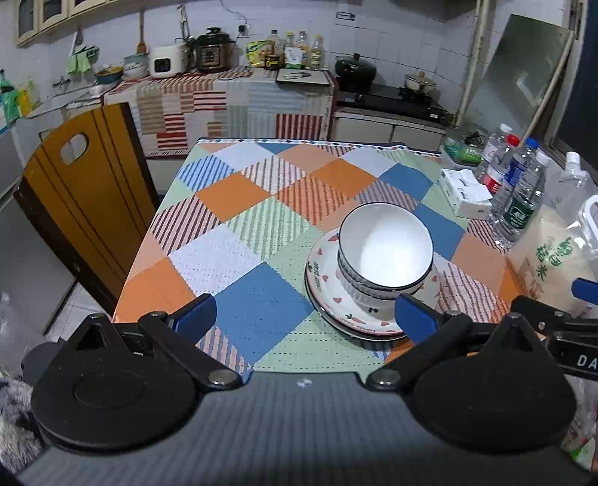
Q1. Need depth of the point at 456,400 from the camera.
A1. approximately 4.6 cm

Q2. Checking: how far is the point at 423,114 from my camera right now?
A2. approximately 142.2 cm

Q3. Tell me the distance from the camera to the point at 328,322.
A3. approximately 33.9 cm

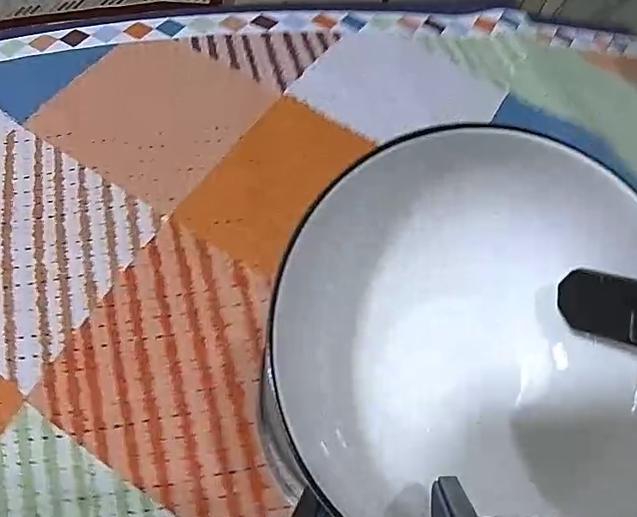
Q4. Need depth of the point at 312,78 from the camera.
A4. approximately 41.7 cm

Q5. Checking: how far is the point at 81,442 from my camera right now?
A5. approximately 25.9 cm

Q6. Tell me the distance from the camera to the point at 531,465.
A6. approximately 17.0 cm

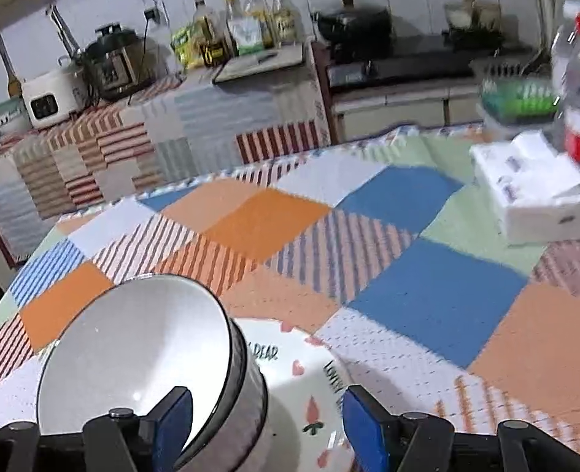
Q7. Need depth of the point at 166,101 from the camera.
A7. approximately 133.9 cm

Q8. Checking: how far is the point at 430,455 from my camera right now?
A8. approximately 7.4 cm

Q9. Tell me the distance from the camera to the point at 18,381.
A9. approximately 40.5 cm

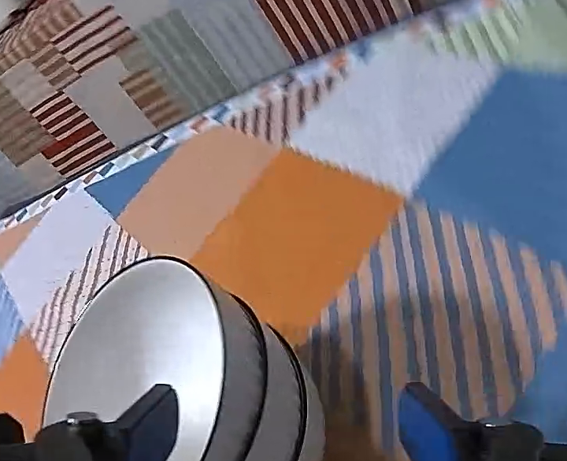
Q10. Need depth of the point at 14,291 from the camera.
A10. approximately 51.9 cm

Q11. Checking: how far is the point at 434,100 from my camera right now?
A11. approximately 38.0 cm

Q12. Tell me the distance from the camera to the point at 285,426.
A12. approximately 20.6 cm

